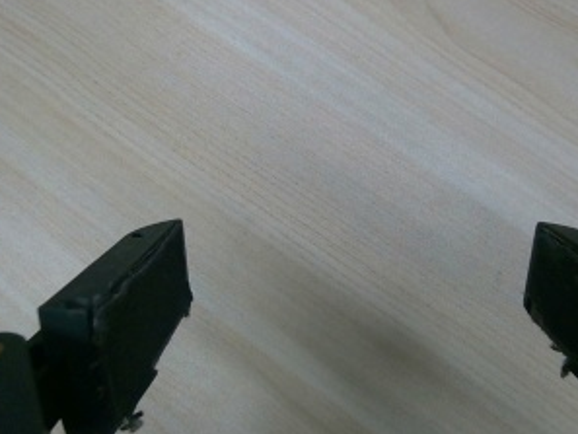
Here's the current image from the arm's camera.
Q: Measure point (306, 164) to point (407, 302), straight line. In centimetres, please.
A: Measured point to point, point (306, 164) and point (407, 302) are 5.7 cm apart.
Q: Measure point (396, 100) to point (8, 178), straight line. In centimetres, please.
A: Measured point to point, point (396, 100) and point (8, 178) are 13.7 cm apart.
Q: Measure point (148, 362) to point (444, 298), straight line. In centimetres, please.
A: Measured point to point, point (148, 362) and point (444, 298) are 9.3 cm apart.
Q: What's the distance to point (407, 302) from the camera position in centimetres?
A: Along the camera's viewing axis, point (407, 302) is 13.2 cm out.
Q: Assess if point (396, 100) is at a larger distance from the camera than point (148, 362). Reply YES or NO.
A: YES
Q: I'd like the distance from the camera to point (306, 164). In centimetres, please.
A: From where the picture was taken, point (306, 164) is about 14.5 cm away.
Q: Estimate the camera's range to point (8, 178). In centimetres, please.
A: The camera depth at point (8, 178) is 15.1 cm.
Q: Looking at this photo, what's the depth of point (520, 390) in centimetres?
A: The distance from the camera to point (520, 390) is 12.4 cm.
